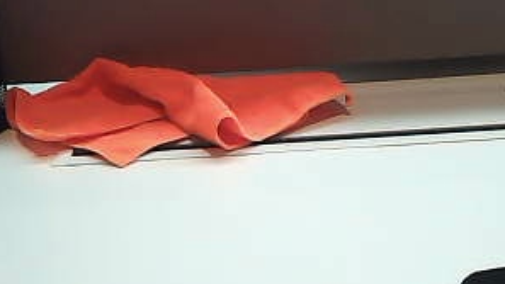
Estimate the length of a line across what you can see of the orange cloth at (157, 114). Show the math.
Real span: about 25.4 cm
Endpoints: (6, 105), (298, 123)
Span in pixels = sqrt((298 - 6)^2 + (123 - 105)^2) = 293 px
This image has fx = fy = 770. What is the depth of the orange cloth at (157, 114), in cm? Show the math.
Depth = focal length * real span / span in pixels = 770 * 25.4 / 293 = 66.8 cm
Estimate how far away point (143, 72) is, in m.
0.676
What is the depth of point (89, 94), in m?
0.695
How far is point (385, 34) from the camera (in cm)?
70.8
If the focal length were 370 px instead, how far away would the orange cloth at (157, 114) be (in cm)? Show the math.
Depth = focal length * real span / span in pixels = 370 * 25.4 / 293 = 32.1 cm
